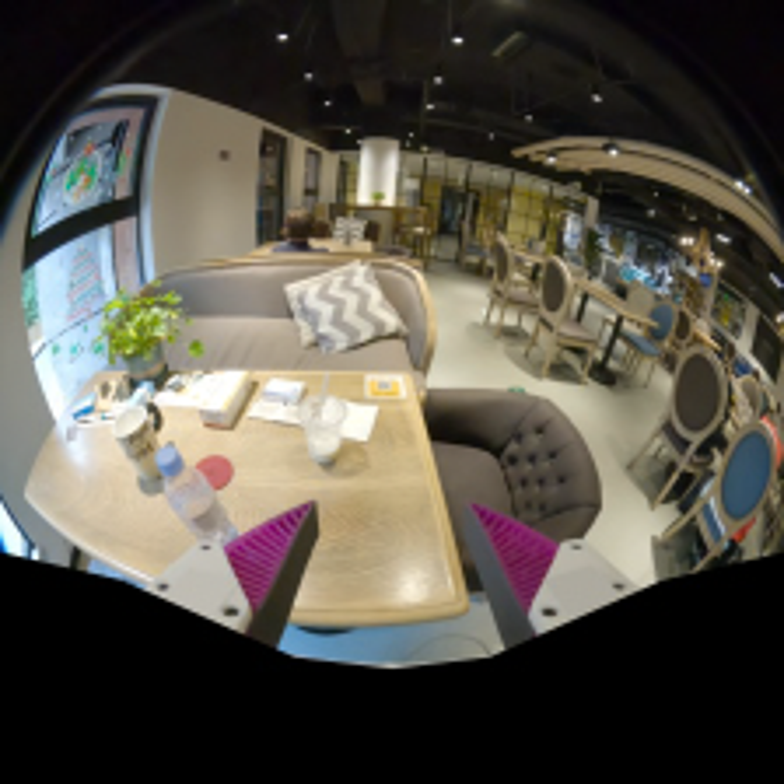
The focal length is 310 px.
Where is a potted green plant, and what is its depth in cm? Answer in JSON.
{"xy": [141, 337], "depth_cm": 60.0}
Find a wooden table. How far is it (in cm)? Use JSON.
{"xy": [351, 509], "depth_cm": 48.5}
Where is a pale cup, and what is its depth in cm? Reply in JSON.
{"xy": [327, 428], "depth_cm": 50.4}
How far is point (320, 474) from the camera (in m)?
0.538
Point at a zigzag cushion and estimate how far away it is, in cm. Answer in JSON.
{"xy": [344, 309], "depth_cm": 136.1}
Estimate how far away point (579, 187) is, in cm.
431.6
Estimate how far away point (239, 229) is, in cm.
271.9
